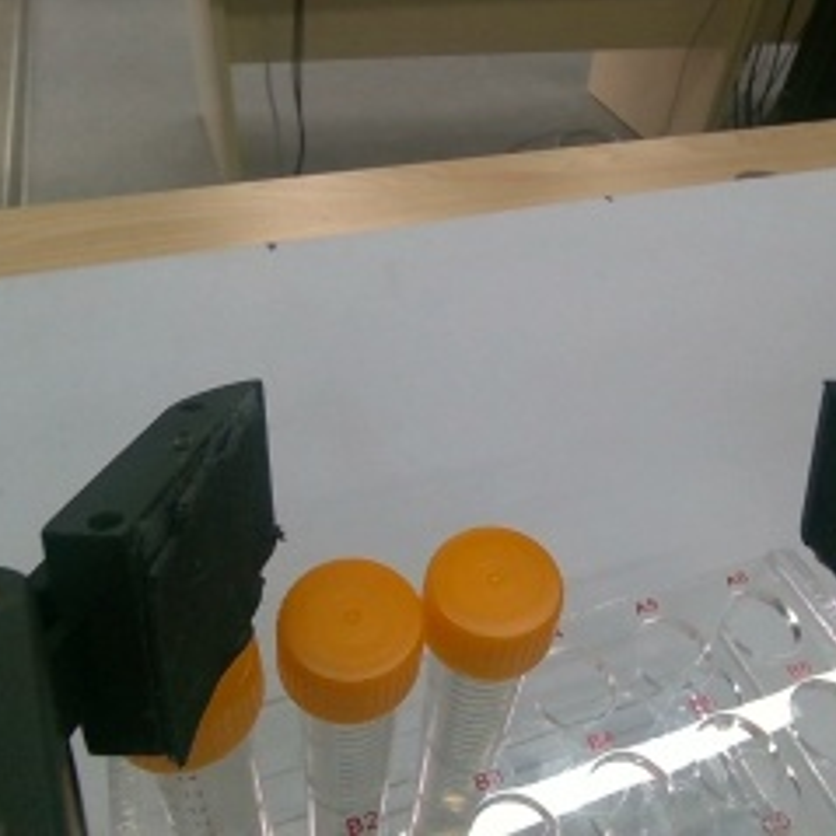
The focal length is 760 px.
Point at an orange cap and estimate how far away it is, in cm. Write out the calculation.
Location: (494, 585)
Opposite edges: (493, 529), (493, 680)
Apparent size = 680 - 529 = 151 px
Physical size ~ 2.2 cm
Distance from the camera = focal length * physical size / apparent size = 760 * 2.2 / 151 = 11.1 cm
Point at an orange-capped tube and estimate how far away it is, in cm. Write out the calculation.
Location: (351, 606)
Opposite edges: (292, 697), (404, 697)
Apparent size = 404 - 292 = 112 px
Physical size ~ 1.5 cm
Distance from the camera = focal length * physical size / apparent size = 760 * 1.5 / 112 = 10.2 cm
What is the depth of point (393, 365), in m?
0.329
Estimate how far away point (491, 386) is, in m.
0.325
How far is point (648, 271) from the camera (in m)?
0.399
